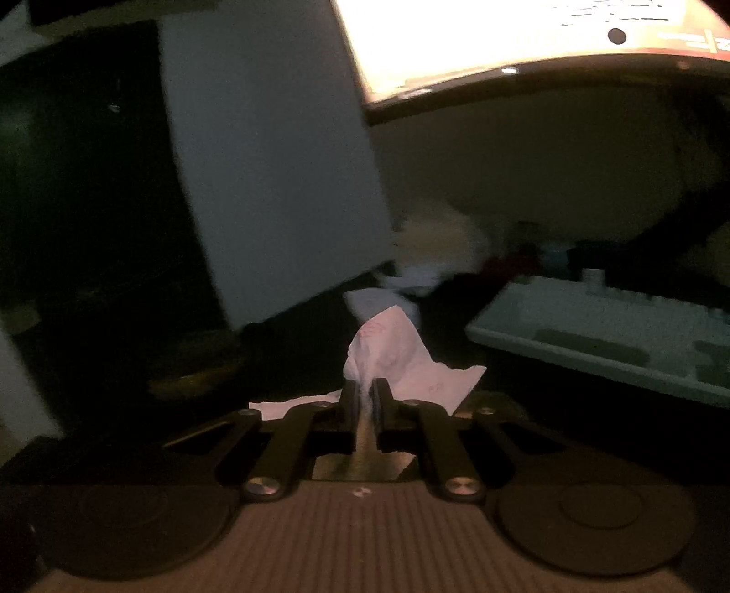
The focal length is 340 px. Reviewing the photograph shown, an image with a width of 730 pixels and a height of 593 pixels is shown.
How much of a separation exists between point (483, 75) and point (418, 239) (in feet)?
1.028

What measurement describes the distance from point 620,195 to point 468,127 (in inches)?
11.83

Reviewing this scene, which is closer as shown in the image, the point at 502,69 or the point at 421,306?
the point at 502,69

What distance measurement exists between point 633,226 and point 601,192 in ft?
0.243

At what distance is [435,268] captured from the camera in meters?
0.525

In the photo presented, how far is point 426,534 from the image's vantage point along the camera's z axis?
4.7cm

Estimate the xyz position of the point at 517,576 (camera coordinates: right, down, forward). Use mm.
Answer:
(22, 38, 36)

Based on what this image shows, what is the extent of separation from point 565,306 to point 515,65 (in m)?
0.254

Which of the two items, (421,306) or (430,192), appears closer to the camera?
(421,306)

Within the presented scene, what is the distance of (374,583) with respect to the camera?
3.7cm

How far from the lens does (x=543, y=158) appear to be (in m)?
0.465

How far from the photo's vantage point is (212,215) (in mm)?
992

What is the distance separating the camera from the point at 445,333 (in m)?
0.391

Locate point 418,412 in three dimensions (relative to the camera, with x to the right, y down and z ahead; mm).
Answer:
(13, 27, 93)

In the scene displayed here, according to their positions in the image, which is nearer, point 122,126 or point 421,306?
point 421,306

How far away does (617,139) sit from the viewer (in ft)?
1.155

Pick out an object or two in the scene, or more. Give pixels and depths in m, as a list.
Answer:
- crumpled white tissue [393, 356]: 0.151 m
- keyboard [607, 338]: 0.270 m

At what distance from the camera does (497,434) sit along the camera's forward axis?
7.6 cm
